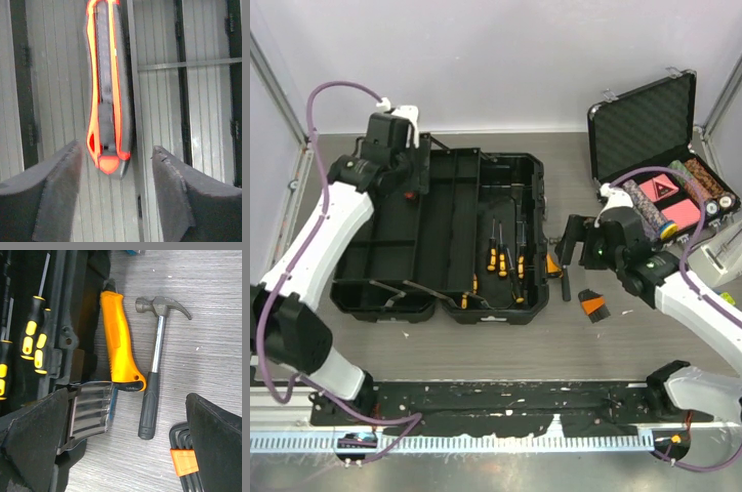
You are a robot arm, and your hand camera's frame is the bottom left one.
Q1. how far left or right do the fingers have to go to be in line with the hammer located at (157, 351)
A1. Right: 3.4 cm

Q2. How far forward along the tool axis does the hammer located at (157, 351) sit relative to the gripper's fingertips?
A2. 9.8 cm

